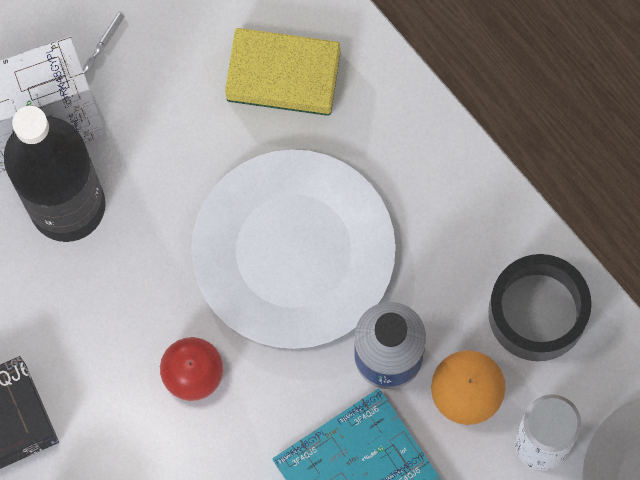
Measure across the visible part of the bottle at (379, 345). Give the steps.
Real size ≈ 6.5 cm
Edge pixels: (354, 345), (424, 345)
Size in pixels = 424 − 354 = 70 px
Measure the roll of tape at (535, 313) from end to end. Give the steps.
Real size ≈ 10.2 cm
Edge pixels: (515, 355), (562, 260)
Size in pixels = √((562 − 515)² + (355 − 260)²) = 106 px
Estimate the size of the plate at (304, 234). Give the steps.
Real size ≈ 19.8 cm
Edge pixels: (224, 322), (360, 174)
Size in pixels = √((360 − 224)² + (322 − 174)²) = 201 px
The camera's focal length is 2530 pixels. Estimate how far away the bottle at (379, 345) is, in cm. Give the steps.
Distance = focal length × real size ÷ size in pixels = 2530 × 6.5 ÷ 70 = 234.9 cm
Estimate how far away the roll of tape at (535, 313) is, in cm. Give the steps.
Distance = focal length × real size ÷ size in pixels = 2530 × 10.2 ÷ 106 = 243.5 cm
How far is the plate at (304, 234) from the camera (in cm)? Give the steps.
Distance = focal length × real size ÷ size in pixels = 2530 × 19.8 ÷ 201 = 249.2 cm
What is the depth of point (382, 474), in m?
2.42
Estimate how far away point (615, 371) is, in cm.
245.7
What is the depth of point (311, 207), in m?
2.49
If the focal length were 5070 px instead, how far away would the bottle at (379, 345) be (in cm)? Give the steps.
Distance = focal length × real size ÷ size in pixels = 5070 × 6.5 ÷ 70 = 470.8 cm
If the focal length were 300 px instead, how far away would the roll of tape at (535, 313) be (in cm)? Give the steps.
Distance = focal length × real size ÷ size in pixels = 300 × 10.2 ÷ 106 = 28.9 cm
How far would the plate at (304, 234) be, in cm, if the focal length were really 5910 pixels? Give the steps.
Distance = focal length × real size ÷ size in pixels = 5910 × 19.8 ÷ 201 = 582.2 cm
